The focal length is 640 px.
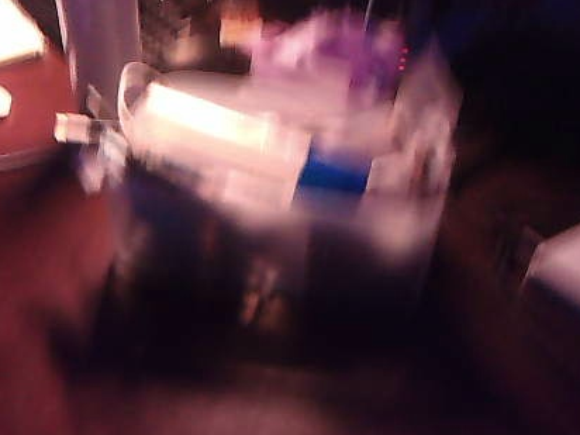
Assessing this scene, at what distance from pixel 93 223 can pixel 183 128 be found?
5.49 inches

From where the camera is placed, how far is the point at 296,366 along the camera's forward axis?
38.9cm

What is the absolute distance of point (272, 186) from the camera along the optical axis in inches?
15.65

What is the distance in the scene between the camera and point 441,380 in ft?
1.274

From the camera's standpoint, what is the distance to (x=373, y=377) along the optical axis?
38.6 cm

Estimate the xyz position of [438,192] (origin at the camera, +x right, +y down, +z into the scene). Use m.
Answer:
(0.089, -0.015, 0.395)

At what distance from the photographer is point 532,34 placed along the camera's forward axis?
874 mm

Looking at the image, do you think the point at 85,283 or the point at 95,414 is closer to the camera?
the point at 95,414

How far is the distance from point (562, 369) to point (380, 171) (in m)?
0.163

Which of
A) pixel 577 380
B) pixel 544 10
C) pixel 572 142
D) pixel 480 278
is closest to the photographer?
pixel 577 380

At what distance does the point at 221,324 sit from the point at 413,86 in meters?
0.209

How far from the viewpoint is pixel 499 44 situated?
844 millimetres

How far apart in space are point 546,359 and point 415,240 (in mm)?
113

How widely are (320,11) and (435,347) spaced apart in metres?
0.593

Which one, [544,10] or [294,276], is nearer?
[294,276]

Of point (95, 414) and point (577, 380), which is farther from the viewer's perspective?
point (577, 380)

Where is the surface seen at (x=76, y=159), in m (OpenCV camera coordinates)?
(-0.194, -0.053, 0.575)

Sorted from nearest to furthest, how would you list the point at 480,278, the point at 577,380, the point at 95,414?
the point at 95,414, the point at 577,380, the point at 480,278

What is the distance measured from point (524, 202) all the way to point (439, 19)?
0.359 meters

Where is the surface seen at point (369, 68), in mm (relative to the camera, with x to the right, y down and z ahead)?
(73, -137, 603)

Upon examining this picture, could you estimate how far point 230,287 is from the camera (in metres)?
0.428

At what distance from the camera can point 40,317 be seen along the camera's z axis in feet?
1.345

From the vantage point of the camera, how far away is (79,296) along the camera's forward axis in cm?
42.9
